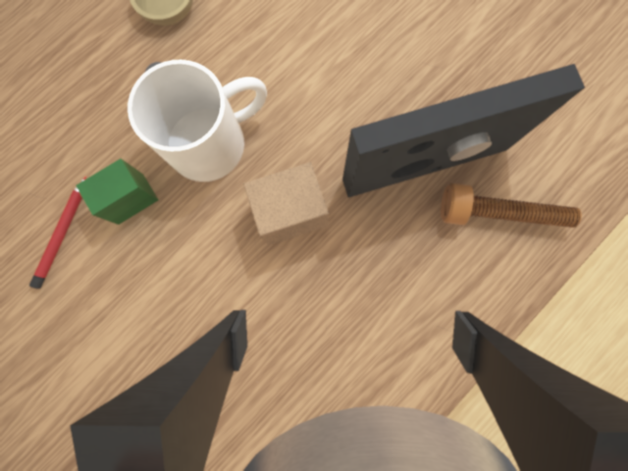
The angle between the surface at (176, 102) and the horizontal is 90°.
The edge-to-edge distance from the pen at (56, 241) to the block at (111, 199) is 1.8 cm.
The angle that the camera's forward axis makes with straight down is 9°.
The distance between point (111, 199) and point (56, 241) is 8.7 cm.
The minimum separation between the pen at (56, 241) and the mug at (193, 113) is 8.3 cm.
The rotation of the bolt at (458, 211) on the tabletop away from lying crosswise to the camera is 7°.
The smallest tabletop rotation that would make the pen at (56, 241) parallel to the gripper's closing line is 70°.
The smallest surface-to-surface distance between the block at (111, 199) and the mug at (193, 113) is 3.0 cm.
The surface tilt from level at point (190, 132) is 0°.
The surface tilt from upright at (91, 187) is 90°.
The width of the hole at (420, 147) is 2.2 cm.
